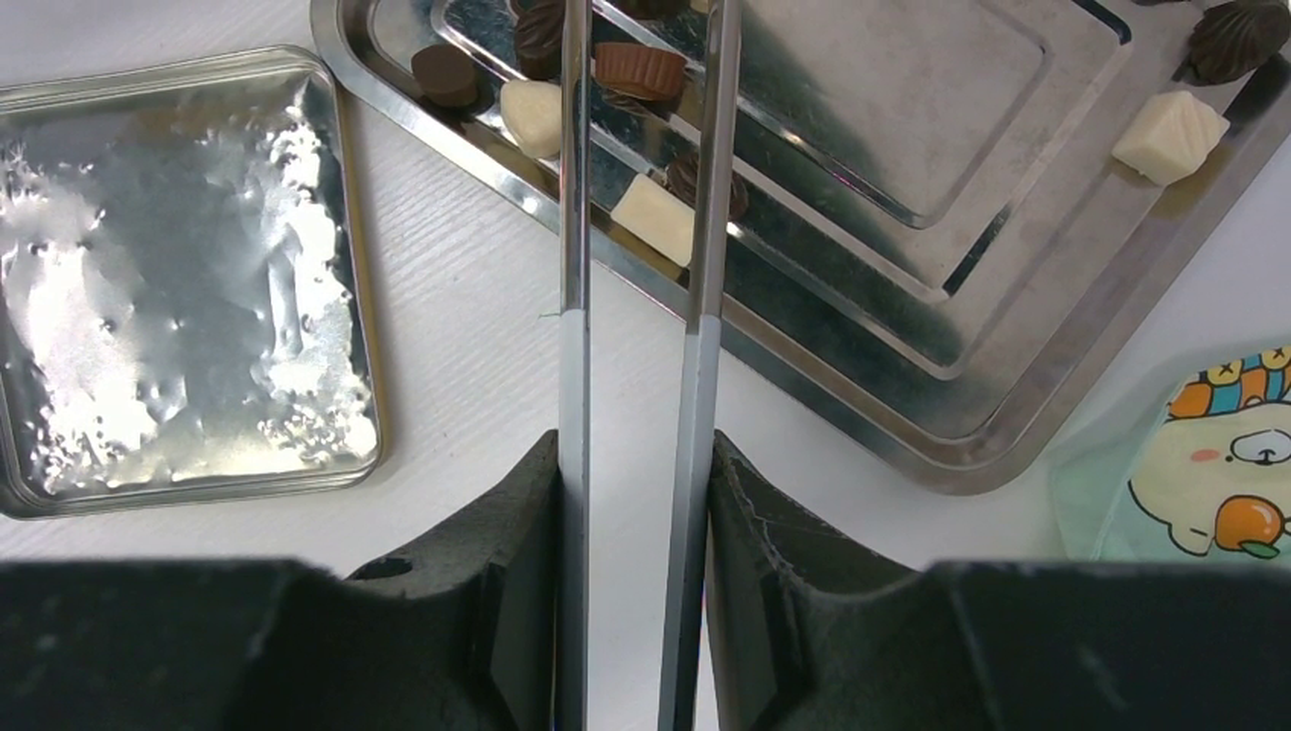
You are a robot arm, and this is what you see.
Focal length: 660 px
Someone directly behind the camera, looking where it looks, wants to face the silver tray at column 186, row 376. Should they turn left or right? left
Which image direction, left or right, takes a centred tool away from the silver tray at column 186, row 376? right
